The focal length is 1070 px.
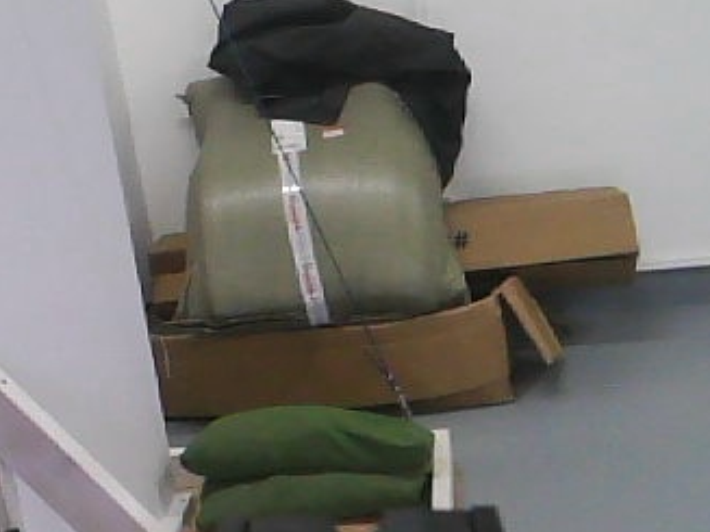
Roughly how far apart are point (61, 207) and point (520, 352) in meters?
1.302

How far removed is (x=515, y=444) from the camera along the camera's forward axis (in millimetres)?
2269

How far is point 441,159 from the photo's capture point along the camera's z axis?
267.8 cm

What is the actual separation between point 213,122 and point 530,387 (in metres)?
0.991

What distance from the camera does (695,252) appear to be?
2924 millimetres

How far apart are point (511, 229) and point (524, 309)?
0.260 meters

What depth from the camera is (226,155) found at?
247.2cm

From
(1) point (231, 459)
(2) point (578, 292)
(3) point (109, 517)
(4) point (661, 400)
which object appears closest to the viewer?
(3) point (109, 517)

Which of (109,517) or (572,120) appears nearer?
(109,517)

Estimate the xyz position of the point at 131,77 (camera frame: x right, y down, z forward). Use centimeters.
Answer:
(-59.5, -50.2, 288.8)

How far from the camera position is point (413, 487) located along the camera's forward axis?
6.440ft

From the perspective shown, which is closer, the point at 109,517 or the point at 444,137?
the point at 109,517

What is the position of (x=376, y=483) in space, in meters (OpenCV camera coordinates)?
(0.040, 0.403, 1.971)

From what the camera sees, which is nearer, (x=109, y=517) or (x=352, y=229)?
(x=109, y=517)

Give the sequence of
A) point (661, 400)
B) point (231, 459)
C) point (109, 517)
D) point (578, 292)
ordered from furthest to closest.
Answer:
1. point (578, 292)
2. point (661, 400)
3. point (231, 459)
4. point (109, 517)

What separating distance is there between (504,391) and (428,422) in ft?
0.633

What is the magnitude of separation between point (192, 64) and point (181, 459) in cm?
124.5

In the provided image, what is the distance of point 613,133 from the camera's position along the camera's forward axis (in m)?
2.835

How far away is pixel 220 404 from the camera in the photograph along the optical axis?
2518 millimetres

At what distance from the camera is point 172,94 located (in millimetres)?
2890

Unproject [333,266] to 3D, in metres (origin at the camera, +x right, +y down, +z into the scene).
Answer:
(-0.047, 0.000, 2.345)

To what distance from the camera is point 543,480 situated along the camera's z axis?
82.53 inches

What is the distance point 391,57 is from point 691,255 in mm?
1015
